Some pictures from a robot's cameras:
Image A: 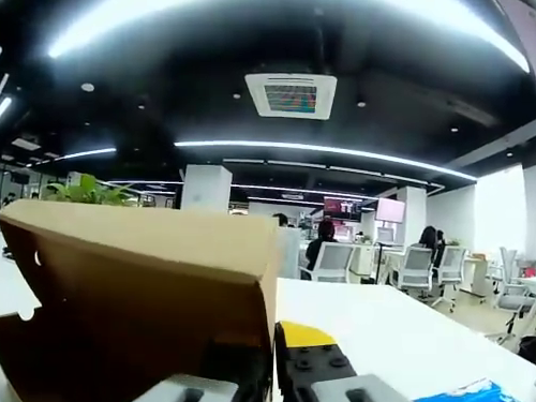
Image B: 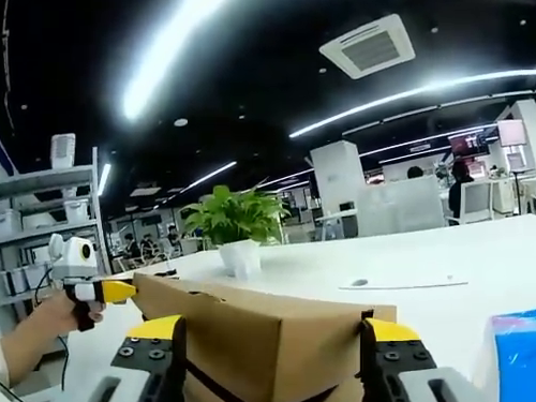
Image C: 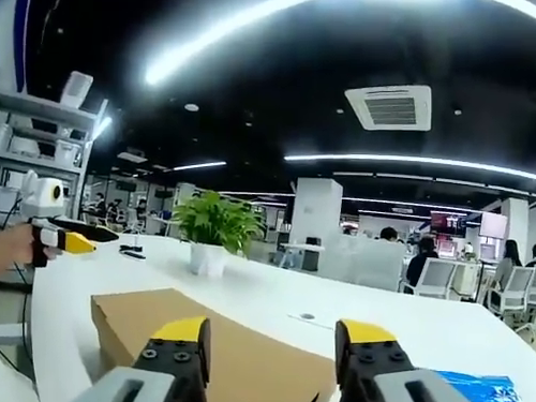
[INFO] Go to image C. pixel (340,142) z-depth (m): 3.59
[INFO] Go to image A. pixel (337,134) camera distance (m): 3.55
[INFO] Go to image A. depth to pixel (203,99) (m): 2.79
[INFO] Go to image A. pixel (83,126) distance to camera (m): 3.06
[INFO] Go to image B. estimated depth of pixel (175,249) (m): 5.15
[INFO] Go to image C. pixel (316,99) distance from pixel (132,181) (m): 4.83
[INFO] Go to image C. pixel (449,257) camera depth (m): 2.44
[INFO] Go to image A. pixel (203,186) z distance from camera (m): 4.87
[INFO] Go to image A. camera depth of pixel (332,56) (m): 1.92
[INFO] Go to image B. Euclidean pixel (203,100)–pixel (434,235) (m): 2.99
